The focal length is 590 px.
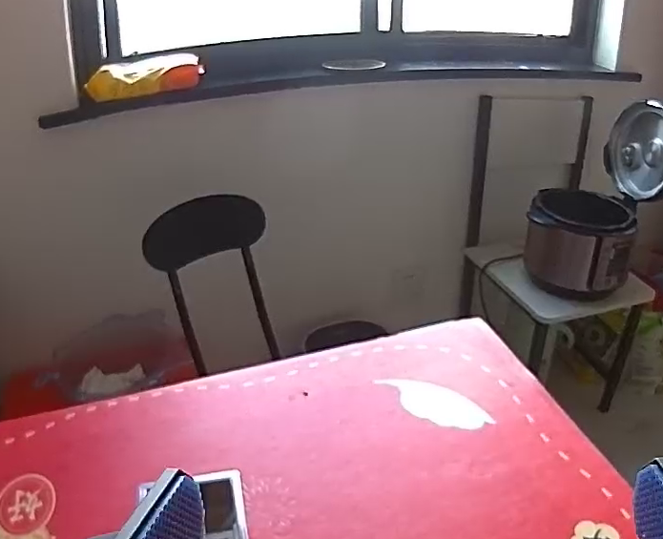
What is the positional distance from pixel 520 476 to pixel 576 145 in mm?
1288

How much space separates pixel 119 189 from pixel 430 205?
2.585 feet

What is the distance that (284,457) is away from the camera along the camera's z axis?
0.585 m

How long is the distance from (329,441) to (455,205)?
1079mm

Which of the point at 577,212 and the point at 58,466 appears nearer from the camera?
the point at 58,466

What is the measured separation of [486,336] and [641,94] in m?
1.266

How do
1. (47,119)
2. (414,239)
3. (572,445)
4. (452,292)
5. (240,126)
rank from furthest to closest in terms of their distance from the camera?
(452,292) → (414,239) → (240,126) → (47,119) → (572,445)

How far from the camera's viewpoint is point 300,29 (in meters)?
1.374

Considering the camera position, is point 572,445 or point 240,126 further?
point 240,126

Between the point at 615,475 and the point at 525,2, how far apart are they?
55.82 inches

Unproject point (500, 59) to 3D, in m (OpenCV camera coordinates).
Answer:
(0.445, -0.584, 1.502)

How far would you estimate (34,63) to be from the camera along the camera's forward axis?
43.11 inches

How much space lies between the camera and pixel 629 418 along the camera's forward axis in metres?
1.567

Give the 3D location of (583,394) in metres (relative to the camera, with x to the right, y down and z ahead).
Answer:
(0.772, 0.381, 1.673)

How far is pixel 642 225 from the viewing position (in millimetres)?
1768

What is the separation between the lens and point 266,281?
1.497 meters

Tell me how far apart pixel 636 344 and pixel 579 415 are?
27.7cm

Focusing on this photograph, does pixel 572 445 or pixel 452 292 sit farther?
pixel 452 292

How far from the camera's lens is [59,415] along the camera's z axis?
64.5cm

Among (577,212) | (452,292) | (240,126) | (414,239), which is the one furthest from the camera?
(452,292)

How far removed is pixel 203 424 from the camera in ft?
2.074

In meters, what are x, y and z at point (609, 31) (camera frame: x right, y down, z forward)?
(0.791, -0.728, 1.509)

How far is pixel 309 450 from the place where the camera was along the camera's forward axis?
1.940ft
